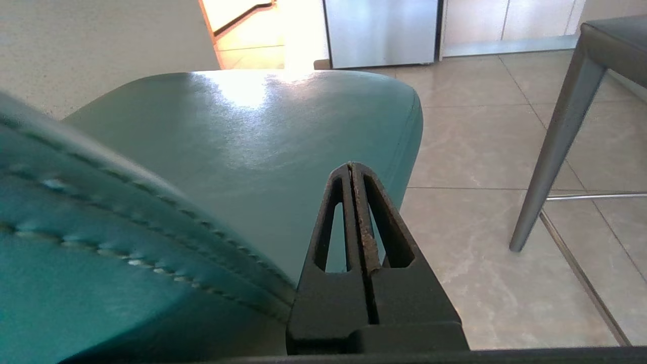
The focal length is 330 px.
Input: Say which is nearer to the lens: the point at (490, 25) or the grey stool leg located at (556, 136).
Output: the grey stool leg located at (556, 136)
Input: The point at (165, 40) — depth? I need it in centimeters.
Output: 74.1 cm
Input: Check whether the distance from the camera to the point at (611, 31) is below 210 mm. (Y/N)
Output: N
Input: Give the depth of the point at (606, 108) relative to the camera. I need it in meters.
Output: 1.360 m
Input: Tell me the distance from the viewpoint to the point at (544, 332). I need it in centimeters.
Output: 70.6 cm
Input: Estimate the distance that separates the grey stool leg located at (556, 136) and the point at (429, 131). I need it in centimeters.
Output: 75.1 cm
